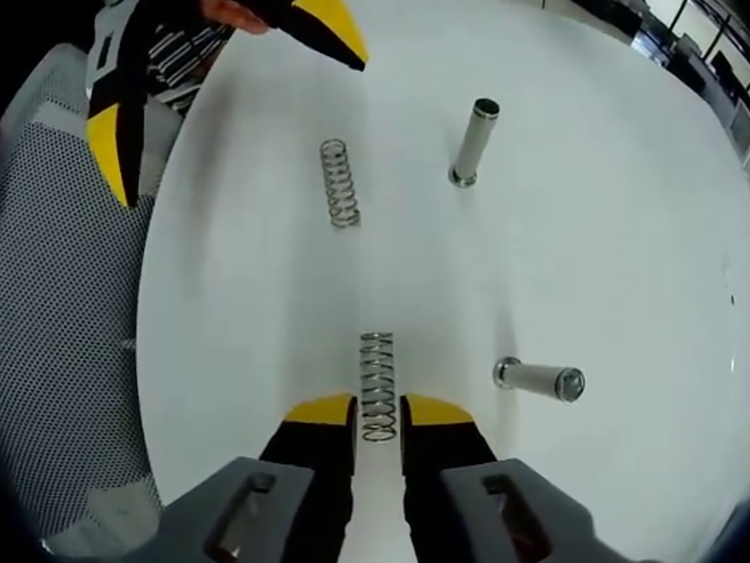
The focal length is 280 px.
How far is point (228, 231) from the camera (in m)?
0.15
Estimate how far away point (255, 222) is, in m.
0.15
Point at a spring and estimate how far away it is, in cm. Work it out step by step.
Pixel: (377, 344)
Edge pixels: (360, 387), (394, 387)
Apparent size = 394 - 360 = 34 px
True size ~ 1.5 cm
Depth = focal length * true size / apparent size = 280 * 1.5 / 34 = 12.4 cm
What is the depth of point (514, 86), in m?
0.17
